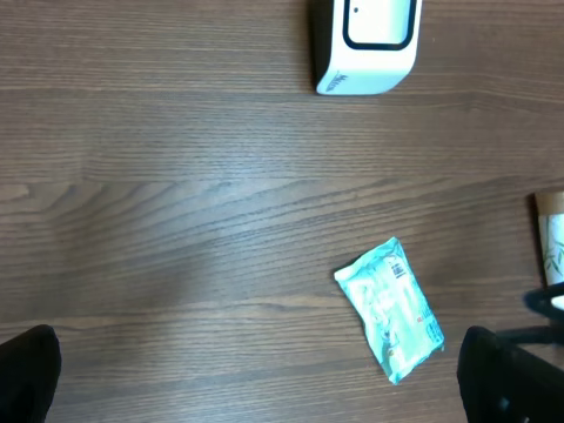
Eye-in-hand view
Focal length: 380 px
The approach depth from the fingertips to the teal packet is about 26 cm.
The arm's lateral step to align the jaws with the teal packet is 13 cm to the right.
